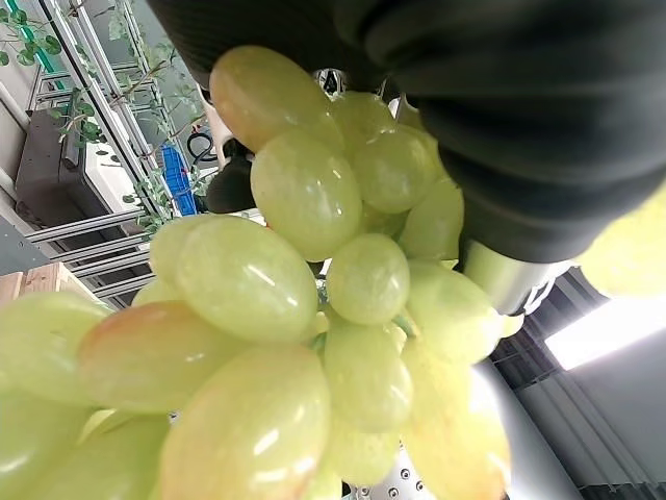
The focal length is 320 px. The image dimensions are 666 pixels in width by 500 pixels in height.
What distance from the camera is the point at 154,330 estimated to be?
0.07m

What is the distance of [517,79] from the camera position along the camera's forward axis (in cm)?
4.5

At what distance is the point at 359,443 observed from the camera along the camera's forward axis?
8.0 cm

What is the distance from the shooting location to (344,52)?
68 mm

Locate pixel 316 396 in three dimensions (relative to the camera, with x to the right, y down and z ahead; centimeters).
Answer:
(-0.5, 2.5, 6.3)

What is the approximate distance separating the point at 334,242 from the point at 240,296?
23mm

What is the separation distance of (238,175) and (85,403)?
3.42 inches

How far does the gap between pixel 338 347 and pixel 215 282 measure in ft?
0.10

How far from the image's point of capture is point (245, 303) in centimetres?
6.2

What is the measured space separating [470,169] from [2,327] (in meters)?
0.10

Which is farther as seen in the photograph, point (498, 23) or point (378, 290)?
point (378, 290)

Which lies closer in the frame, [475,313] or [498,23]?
[498,23]

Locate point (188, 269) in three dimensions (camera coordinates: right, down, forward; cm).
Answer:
(-2.9, 0.0, 6.2)

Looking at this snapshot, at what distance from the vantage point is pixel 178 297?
74 mm

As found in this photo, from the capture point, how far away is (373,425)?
72 millimetres

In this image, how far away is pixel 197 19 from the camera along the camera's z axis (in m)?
0.06

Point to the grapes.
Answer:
[271,313]

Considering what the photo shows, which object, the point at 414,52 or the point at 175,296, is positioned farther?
the point at 175,296
